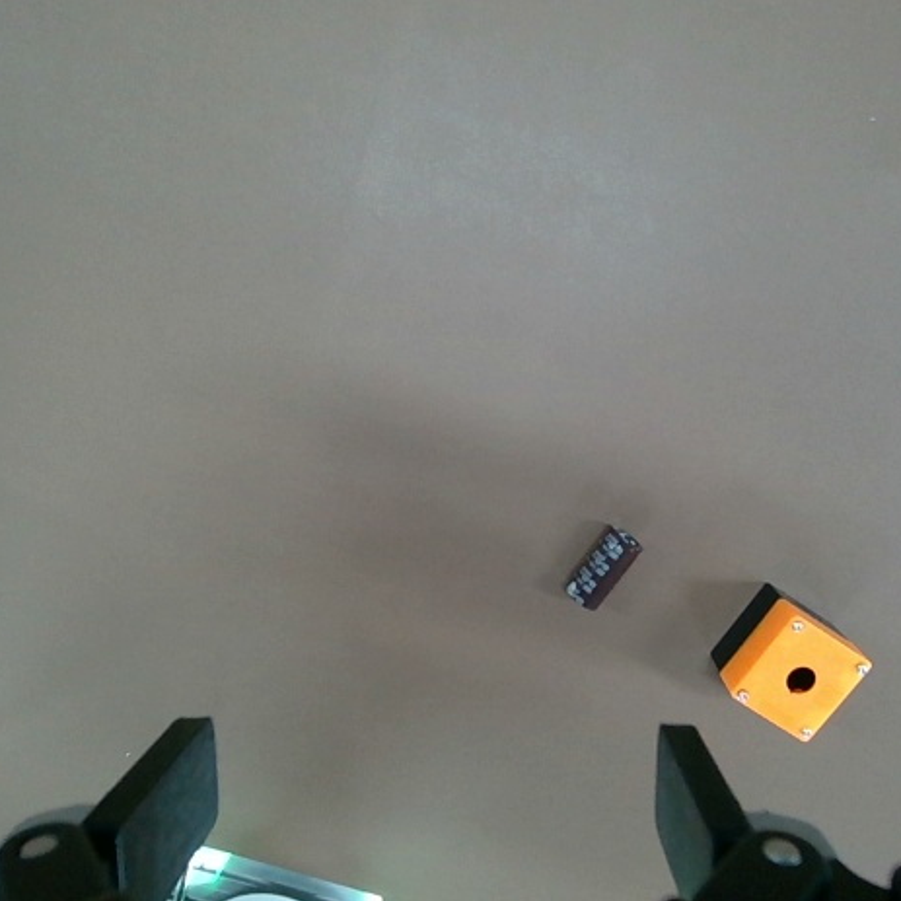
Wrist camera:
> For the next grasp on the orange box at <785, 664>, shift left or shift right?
right
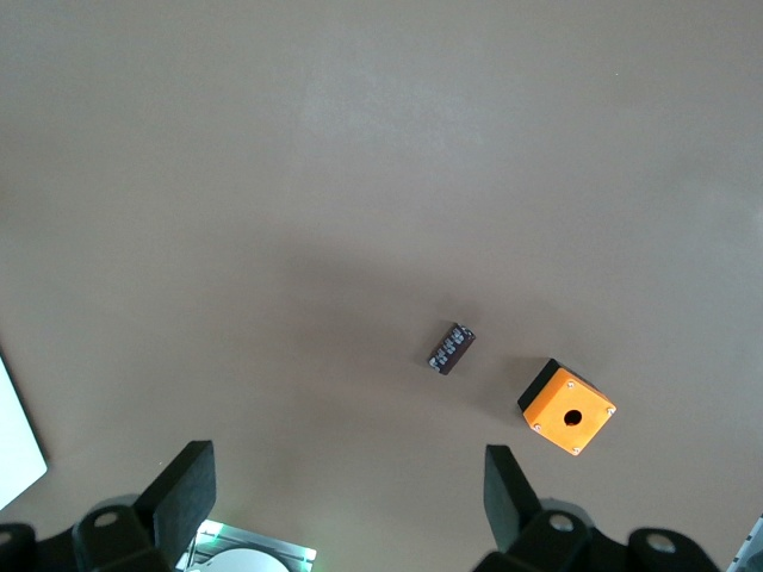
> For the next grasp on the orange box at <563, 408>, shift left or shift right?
right
